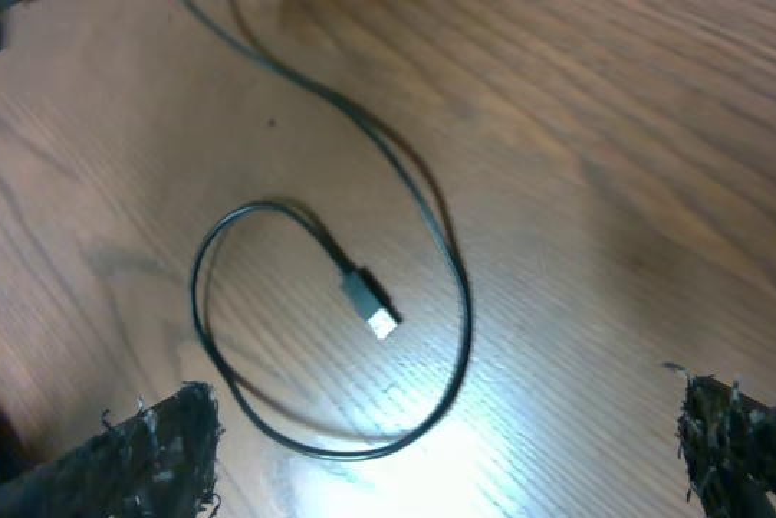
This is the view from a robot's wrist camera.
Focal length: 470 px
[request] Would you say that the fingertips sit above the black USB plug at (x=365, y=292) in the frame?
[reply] No.
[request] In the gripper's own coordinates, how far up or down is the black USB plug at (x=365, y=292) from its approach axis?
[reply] The TCP, moving up or down in the end effector's frame to center on the black USB plug at (x=365, y=292), needs to go 53 millimeters down.
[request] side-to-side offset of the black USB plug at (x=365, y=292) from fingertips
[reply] Roughly 42 millimeters left for the black USB plug at (x=365, y=292).
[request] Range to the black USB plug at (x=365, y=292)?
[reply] The camera is 256 millimeters from the black USB plug at (x=365, y=292).
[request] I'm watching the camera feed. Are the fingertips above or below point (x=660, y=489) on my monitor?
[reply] The fingertips appear above point (x=660, y=489) in the photo.
